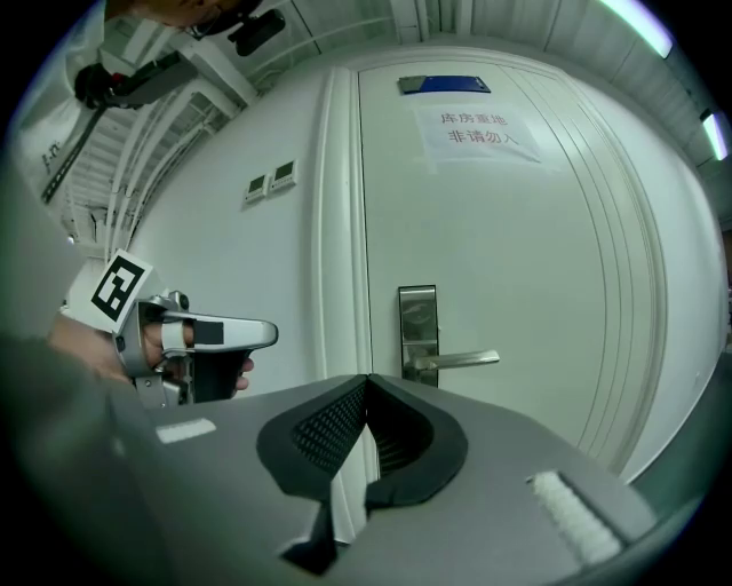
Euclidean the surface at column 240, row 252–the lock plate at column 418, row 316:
517 mm.
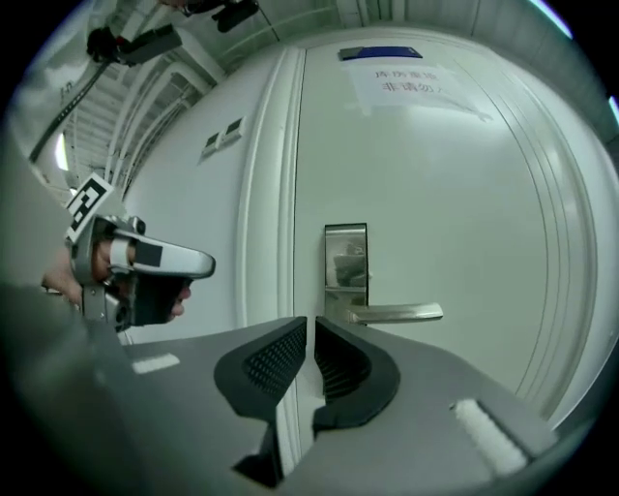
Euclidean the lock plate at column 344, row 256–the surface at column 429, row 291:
142 mm.
